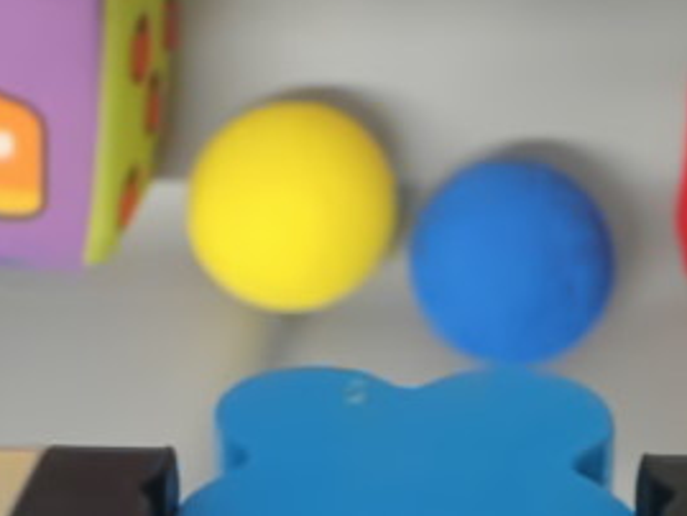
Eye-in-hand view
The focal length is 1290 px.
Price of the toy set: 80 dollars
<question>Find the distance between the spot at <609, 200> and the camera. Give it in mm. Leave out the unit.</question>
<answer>408</answer>
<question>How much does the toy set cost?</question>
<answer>The toy set costs 80 dollars.</answer>
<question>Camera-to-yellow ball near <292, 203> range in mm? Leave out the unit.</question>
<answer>357</answer>
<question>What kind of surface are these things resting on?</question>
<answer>A plain, light grey surface.</answer>
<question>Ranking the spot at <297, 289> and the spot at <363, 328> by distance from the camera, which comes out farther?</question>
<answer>spot at <363, 328></answer>
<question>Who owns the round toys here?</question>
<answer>The photo can't show that.</answer>
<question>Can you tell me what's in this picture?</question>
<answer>A yellow ball and a blue ball sit near a blue object with rounded lobes, with part of a purple and green block at the left and a bit of something red at the right edge.</answer>
